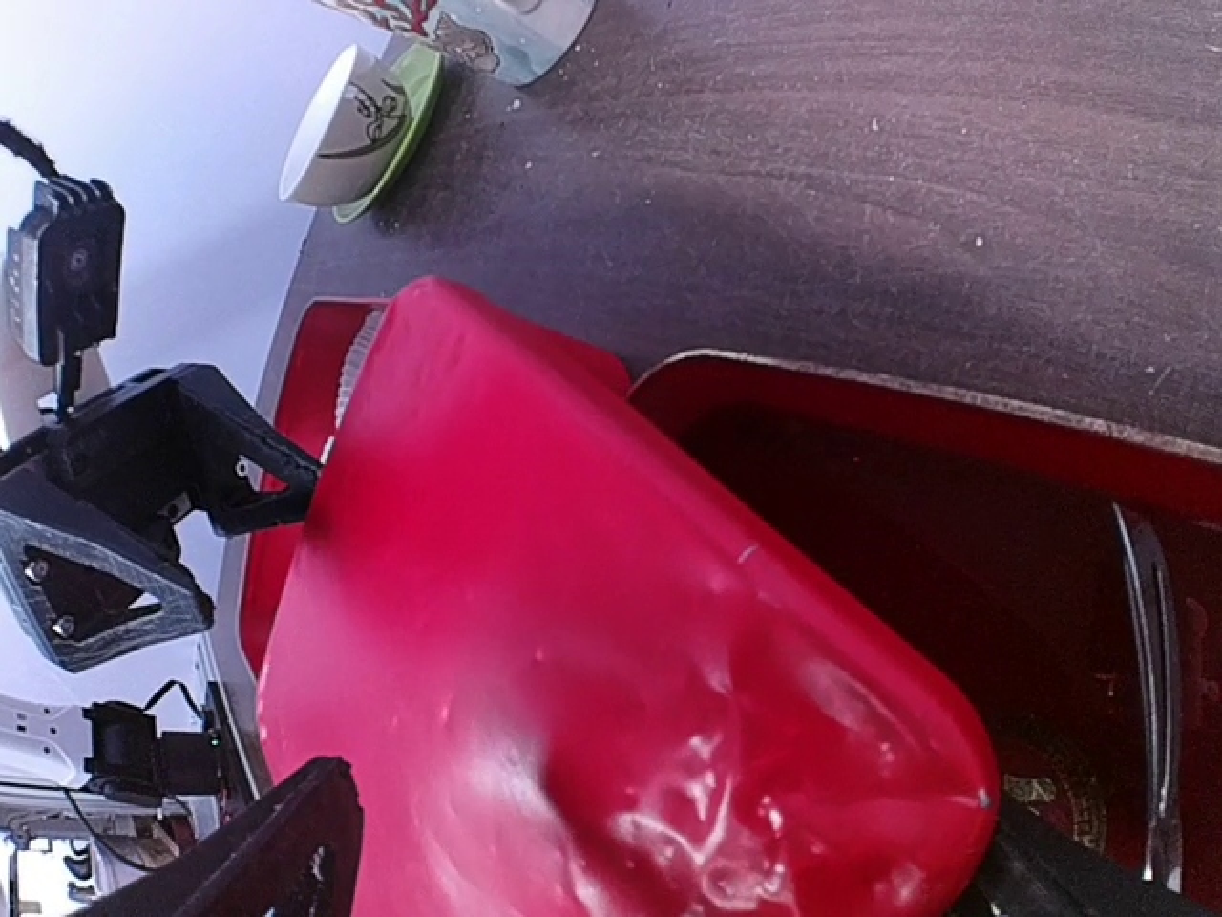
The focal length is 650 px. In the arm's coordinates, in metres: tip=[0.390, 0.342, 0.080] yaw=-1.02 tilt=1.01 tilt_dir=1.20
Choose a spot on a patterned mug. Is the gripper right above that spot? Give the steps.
Patterned mug: pixel (510, 39)
Going straight down, the gripper lands at: (630, 801)
Error right in the image ~ -0.089 m
Error up in the image ~ 0.293 m
Image right, in the arm's axes = (cos(yaw), sin(yaw)) = (cos(-1.02), sin(-1.02)) = (0.523, -0.852)
Image up, in the arm's axes = (-sin(yaw), cos(yaw)) = (0.852, 0.523)
Move = error right * image right + error up * image up = -0.089 * (0.523, -0.852) + 0.293 * (0.852, 0.523) = (0.203, 0.229) m
Goal = tip + move = (0.390, 0.342) + (0.203, 0.229) = (0.593, 0.571) m
Distance to move = sqrt(0.203**2 + 0.229**2) = 0.306 m
Lined up (within 0.02 m)? 0.306 >= 0.02, so no
